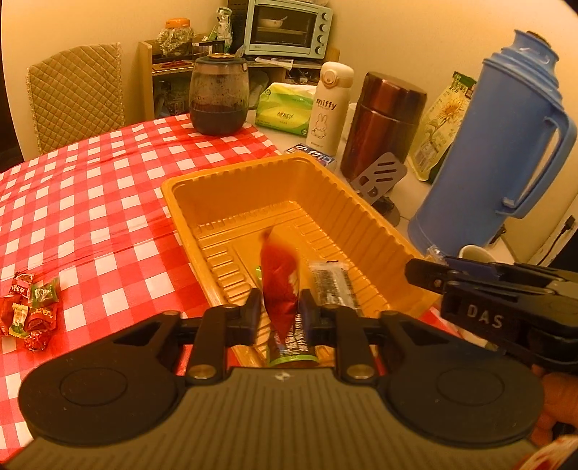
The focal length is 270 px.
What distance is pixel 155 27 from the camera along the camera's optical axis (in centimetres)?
90.8

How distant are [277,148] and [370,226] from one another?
11.67 inches

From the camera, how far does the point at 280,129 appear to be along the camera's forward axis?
58.7 cm

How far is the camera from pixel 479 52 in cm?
56.4

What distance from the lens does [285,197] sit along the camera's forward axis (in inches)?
15.70

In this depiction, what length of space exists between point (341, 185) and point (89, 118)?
1.10 meters

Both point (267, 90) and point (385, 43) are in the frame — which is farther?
point (385, 43)

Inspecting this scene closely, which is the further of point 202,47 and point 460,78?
point 202,47

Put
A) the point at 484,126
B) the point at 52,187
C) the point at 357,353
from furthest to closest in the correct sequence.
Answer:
the point at 52,187, the point at 484,126, the point at 357,353

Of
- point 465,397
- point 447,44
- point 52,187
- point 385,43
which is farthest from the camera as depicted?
point 385,43

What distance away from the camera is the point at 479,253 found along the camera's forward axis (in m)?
0.29

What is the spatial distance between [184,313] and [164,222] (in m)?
0.14

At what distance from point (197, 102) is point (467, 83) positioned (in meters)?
0.59

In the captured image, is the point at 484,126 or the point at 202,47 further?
the point at 202,47

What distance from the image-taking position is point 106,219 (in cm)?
32.5

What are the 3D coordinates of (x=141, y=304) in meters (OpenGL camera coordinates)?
(-0.148, -0.080, -0.250)

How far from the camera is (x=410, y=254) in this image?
0.884ft

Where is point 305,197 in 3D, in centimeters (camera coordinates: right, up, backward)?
(3.5, 4.5, -38.8)

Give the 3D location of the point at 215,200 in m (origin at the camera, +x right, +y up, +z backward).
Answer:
(-0.084, 0.035, -0.337)

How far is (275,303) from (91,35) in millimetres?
1404

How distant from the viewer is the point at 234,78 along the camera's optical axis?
1.517 ft

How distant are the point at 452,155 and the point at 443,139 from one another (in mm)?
228

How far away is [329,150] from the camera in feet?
1.69
